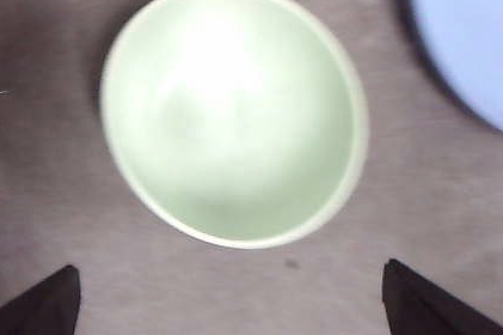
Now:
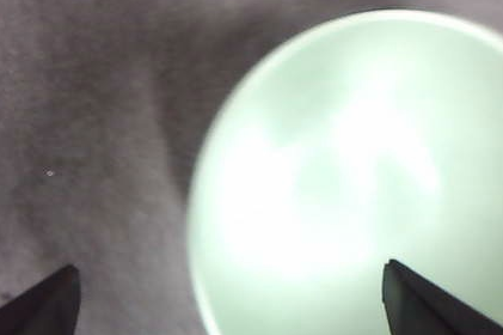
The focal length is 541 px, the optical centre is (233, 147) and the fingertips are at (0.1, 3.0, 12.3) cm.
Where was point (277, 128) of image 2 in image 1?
[156, 62]
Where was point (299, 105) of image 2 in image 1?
[168, 49]
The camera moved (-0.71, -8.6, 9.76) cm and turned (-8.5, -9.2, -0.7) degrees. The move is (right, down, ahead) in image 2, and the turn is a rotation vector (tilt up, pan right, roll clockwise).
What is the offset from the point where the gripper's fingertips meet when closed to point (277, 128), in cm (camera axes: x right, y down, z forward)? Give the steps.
Match in image 1: (156, 62)
Lens distortion: small
Without the rotation = (156, 62) rotated by (8.5, 9.2, 0.7) degrees = (244, -22)
Shift in y = -22 − 128 = -150 px
Pixels from centre = -22 − 147 = -169 px
Depth = (focal length × move down − pixels from centre × move ahead) ÷ shift = (541 × (-8.6) − (-169) × 9.76) ÷ (-150) = (-4652.6 − (-1649.44)) ÷ (-150) = -3003.16 ÷ (-150) = 20.0 cm
Right of the camera = (x − centre x) × depth ÷ focal length = (277 − 233) × 20.0 ÷ 541 = 1.6 cm
Down from the camera = (y − centre y) × depth ÷ focal length = (128 − 147) × 20.0 ÷ 541 = -0.7 cm
From the fingertips = (right, down, depth) − fingertips = (1.6, -0.7, 20.0) − (0.1, 3.0, 12.3) = (1.5, -3.7, 7.7) cm
Between the fingers? no
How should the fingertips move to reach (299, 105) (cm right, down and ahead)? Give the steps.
Match in image 1: (168, 49)
Lens distortion: small
Without the rotation = (168, 49) rotated by (8.5, 9.2, 0.7) degrees = (256, -36)
Shift in y = -36 − 105 = -141 px
Pixels from centre = -36 − 147 = -183 px
Depth = (focal length × move down − pixels from centre × move ahead) ÷ shift = (541 × (-8.6) − (-183) × 9.76) ÷ (-141) = (-4652.6 − (-1786.08)) ÷ (-141) = -2866.52 ÷ (-141) = 20.3 cm
Right of the camera = (x − centre x) × depth ÷ focal length = (299 − 233) × 20.3 ÷ 541 = 2.5 cm
Down from the camera = (y − centre y) × depth ÷ focal length = (105 − 147) × 20.3 ÷ 541 = -1.6 cm
From the fingertips = (right, down, depth) − fingertips = (2.5, -1.6, 20.3) − (0.1, 3.0, 12.3) = (2.4, -4.6, 8.0) cm
Between the fingers? no
